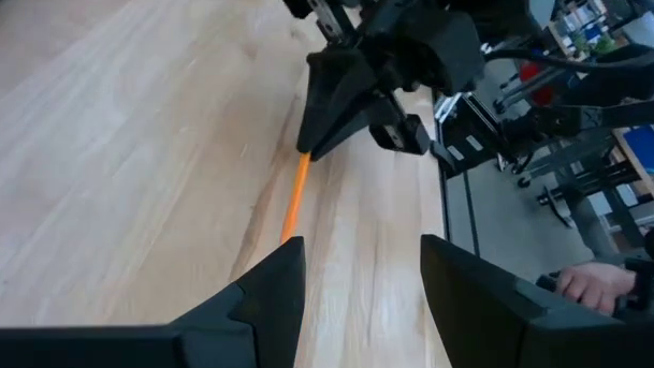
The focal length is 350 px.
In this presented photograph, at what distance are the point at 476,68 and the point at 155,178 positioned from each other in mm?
218

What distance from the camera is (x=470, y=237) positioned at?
2.38m

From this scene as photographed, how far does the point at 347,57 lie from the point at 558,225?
186.81 inches

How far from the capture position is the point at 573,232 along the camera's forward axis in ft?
14.43

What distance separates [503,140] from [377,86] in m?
0.54

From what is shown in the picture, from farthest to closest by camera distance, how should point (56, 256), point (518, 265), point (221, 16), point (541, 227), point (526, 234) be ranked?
point (541, 227) > point (526, 234) > point (518, 265) > point (221, 16) > point (56, 256)

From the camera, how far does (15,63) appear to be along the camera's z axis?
173mm

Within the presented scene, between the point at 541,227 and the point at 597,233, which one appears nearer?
the point at 597,233

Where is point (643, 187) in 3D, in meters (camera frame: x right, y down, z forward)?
(2.944, 0.030, 3.185)

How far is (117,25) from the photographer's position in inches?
8.77

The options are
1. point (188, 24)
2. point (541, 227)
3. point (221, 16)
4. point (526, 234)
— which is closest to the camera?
point (188, 24)

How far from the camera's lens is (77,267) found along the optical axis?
6.06 inches

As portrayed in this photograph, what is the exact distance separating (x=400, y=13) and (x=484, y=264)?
21.9 centimetres

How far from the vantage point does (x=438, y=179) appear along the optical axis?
454 millimetres

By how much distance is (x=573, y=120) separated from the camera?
0.60 meters

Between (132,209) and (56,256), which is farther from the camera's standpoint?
(132,209)

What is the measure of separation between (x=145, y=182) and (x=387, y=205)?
0.730 ft

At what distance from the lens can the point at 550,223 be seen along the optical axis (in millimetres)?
3892

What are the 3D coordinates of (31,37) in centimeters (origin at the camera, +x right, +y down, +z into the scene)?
(-15.6, -7.8, 18.3)

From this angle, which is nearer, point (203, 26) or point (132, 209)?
point (132, 209)

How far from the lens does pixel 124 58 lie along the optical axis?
0.21m

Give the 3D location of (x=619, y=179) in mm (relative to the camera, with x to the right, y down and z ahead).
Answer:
(2797, -41, 3282)

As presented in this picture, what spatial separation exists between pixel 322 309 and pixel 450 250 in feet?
0.53
